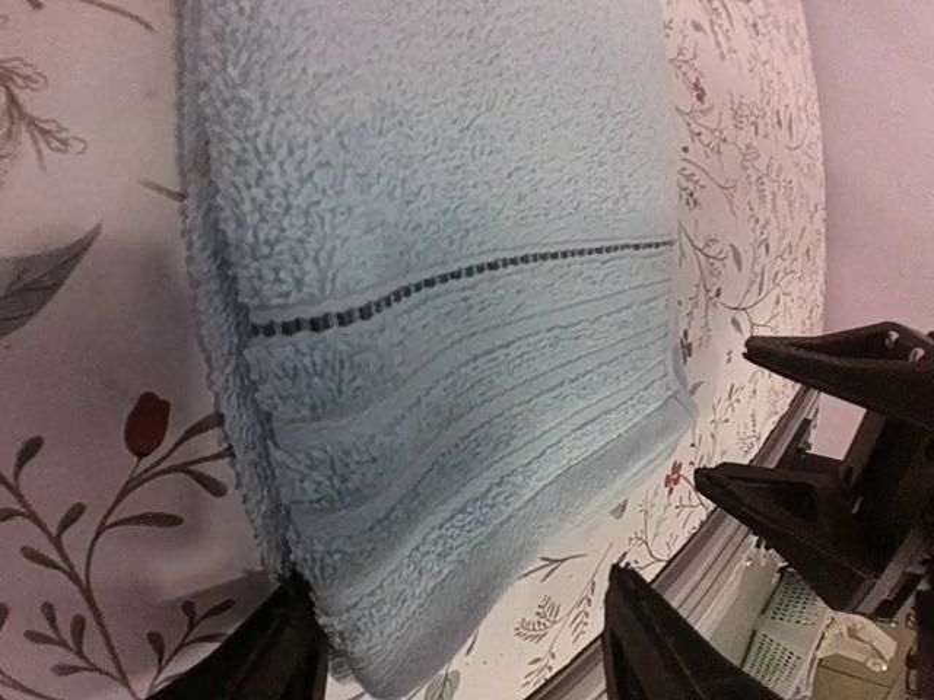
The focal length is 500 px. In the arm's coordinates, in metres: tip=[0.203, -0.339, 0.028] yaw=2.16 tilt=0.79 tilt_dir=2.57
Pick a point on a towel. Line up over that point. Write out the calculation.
Towel: at (432, 200)
Spot straight below the gripper: (417, 562)
Error right in the image ~ 0.010 m
Error up in the image ~ 0.079 m
Image right, in the arm's axes = (cos(yaw), sin(yaw)) = (cos(2.16), sin(2.16)) = (-0.556, 0.831)
Image up, in the arm's axes = (-sin(yaw), cos(yaw)) = (-0.831, -0.556)
Move = error right * image right + error up * image up = 0.010 * (-0.556, 0.831) + 0.079 * (-0.831, -0.556) = (-0.071, -0.036) m
New position = tip + move = (0.203, -0.339) + (-0.071, -0.036) = (0.132, -0.375) m
Length of the move = sqrt((-0.071)**2 + (-0.036)**2) = 0.080 m
Lined up already (within 0.02 m)? 0.080 >= 0.02, so no
